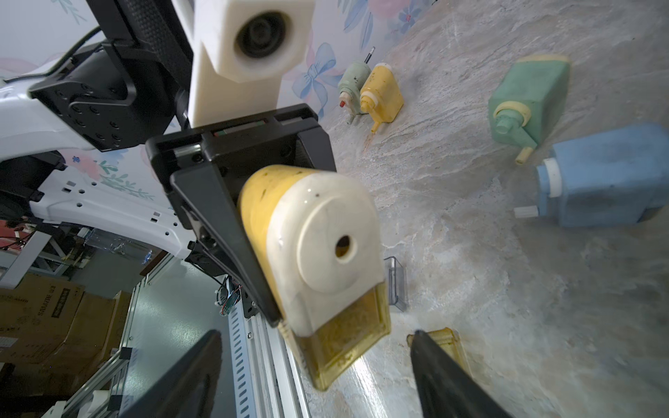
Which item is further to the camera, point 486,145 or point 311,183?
point 486,145

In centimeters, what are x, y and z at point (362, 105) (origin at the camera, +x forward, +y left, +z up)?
(44.1, -8.0, 18.4)

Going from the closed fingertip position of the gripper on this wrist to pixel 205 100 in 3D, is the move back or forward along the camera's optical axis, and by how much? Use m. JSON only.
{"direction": "forward", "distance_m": 0.019}

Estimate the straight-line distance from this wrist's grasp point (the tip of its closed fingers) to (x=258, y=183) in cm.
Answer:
6.8

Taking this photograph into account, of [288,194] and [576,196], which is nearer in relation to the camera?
[288,194]

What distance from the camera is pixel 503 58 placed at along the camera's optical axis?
389 mm

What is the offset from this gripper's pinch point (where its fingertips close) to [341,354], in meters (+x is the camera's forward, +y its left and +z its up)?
(0.002, -0.008, -0.006)

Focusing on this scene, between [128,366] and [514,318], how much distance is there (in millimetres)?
861

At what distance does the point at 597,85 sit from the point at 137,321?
43.65 inches

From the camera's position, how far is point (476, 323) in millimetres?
255

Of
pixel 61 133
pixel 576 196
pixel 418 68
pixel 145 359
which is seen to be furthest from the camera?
pixel 145 359

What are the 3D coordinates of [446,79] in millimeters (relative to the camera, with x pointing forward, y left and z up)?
(442, -240, 230)

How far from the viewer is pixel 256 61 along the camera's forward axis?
0.09 m

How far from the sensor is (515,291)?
9.78 inches

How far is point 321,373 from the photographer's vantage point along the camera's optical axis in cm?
9.5

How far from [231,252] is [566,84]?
0.39m

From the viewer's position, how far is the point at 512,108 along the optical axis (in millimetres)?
265

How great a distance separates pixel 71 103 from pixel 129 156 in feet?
1.74

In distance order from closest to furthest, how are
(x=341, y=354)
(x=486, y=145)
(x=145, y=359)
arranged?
(x=341, y=354)
(x=486, y=145)
(x=145, y=359)

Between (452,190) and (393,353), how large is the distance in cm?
22.2

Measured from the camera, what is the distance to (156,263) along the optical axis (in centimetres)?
91.1

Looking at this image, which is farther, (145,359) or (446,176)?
(145,359)

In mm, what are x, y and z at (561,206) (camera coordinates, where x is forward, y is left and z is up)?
(222, -229, 2)

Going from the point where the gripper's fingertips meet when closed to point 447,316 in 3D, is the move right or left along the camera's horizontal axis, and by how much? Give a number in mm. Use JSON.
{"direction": "right", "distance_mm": 148}

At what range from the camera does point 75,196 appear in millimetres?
338

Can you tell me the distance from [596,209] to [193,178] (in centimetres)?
32.6

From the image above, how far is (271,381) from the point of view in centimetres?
36.4
